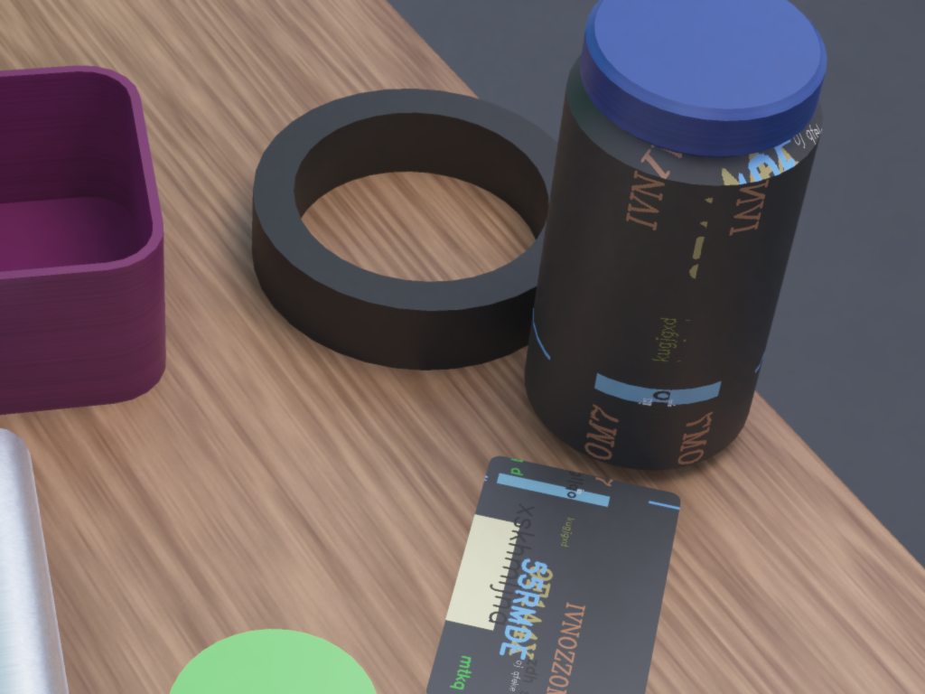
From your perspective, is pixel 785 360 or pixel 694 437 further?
pixel 785 360

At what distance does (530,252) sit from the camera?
2.068 ft

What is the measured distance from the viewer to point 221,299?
640 millimetres

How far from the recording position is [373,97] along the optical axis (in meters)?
0.68

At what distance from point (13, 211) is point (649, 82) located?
227mm

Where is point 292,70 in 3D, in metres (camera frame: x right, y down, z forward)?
(-0.056, -0.092, 0.720)

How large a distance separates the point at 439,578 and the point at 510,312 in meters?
0.09

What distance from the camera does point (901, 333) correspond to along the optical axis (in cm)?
159.6

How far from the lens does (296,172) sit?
25.46 inches

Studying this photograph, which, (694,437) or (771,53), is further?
(694,437)

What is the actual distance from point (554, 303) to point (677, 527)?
71mm

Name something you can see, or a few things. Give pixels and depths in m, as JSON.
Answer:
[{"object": "jar", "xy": [671, 224], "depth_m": 0.535}]

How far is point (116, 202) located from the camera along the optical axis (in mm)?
662

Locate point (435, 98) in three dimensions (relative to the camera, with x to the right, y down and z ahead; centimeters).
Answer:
(-0.8, -7.8, 67.7)

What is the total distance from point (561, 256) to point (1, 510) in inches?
6.18

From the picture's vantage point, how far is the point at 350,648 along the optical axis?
55.4 cm

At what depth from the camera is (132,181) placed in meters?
0.65

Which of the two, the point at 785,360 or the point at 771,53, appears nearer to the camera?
the point at 771,53
